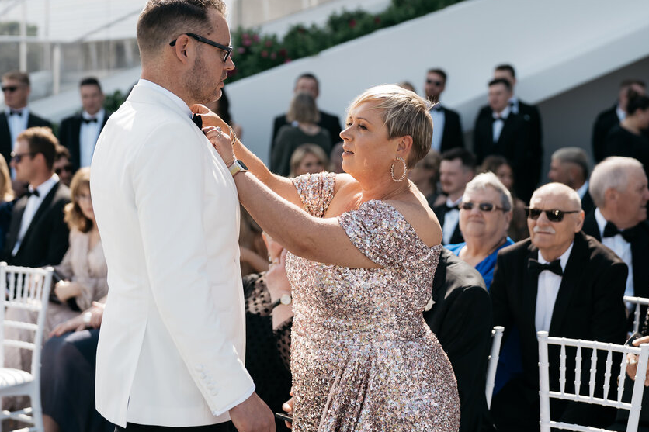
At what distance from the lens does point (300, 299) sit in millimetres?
2689

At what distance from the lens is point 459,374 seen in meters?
3.22

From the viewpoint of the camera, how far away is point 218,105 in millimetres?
7883

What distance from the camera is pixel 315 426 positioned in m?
2.64

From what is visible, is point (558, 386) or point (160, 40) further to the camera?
point (558, 386)

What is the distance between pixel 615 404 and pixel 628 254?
186cm

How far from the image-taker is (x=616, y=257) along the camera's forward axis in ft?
12.8

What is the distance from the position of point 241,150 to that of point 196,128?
43 cm

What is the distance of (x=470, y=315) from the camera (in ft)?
10.6

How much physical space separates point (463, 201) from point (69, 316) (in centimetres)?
236

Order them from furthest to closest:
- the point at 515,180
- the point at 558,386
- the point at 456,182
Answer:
the point at 515,180 > the point at 456,182 > the point at 558,386

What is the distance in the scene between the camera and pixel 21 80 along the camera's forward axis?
26.5 ft

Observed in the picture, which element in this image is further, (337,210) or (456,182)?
(456,182)

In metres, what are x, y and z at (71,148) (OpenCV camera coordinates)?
(-2.29, -0.61, 8.31)

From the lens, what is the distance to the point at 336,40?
9684 mm

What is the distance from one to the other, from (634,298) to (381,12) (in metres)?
6.56

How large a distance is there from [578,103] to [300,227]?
8000 millimetres

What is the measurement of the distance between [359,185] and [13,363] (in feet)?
10.7

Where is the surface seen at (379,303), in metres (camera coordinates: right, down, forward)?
(0.15, 0.24, 2.57)

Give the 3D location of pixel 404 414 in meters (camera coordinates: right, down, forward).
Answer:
(0.22, 0.55, 2.58)

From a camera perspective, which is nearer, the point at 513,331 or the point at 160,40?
the point at 160,40

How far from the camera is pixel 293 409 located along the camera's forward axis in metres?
2.71

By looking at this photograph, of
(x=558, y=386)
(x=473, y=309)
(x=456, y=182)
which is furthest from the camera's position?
(x=456, y=182)
